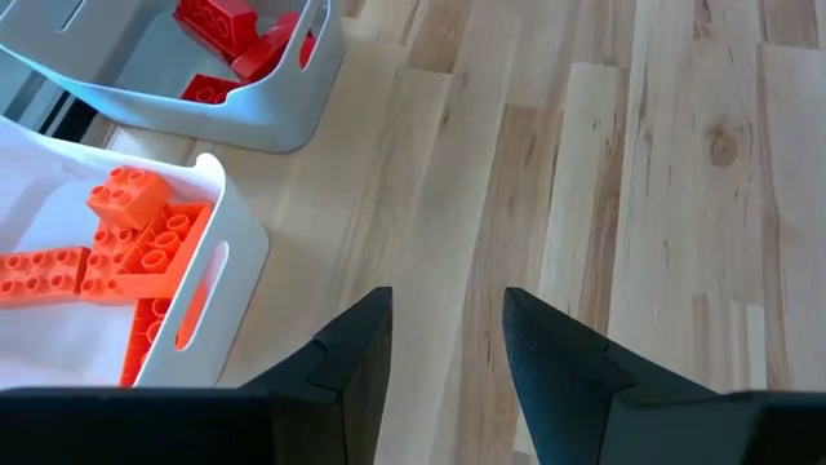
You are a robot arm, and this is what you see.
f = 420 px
Measured across, the small orange-red studded plastic brick at (127, 200) comes to 4.2 centimetres.
Comparing the small orange-red studded plastic brick at (127, 200) with the red block at (208, 89), the object at greater depth is the red block.
